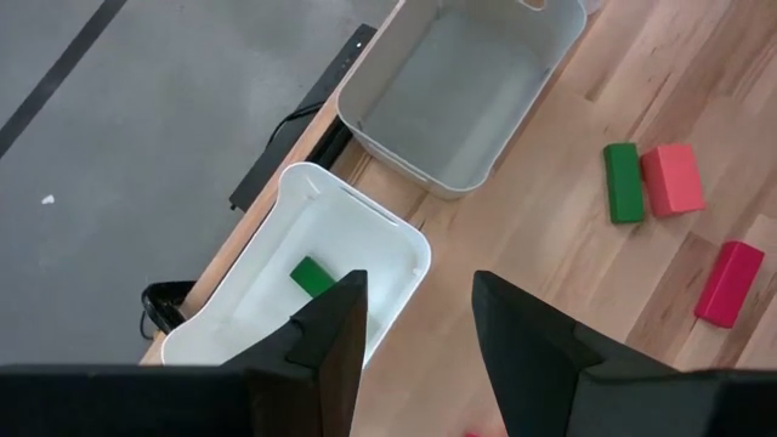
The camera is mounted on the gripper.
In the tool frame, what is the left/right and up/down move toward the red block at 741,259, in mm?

294 to the right / 91 down

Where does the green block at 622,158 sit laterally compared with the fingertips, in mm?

203 to the right

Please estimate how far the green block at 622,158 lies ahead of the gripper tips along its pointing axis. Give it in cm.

26.4

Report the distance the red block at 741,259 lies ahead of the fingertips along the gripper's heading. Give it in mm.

211

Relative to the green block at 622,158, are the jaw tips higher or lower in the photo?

lower

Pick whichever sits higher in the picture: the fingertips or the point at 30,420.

the fingertips

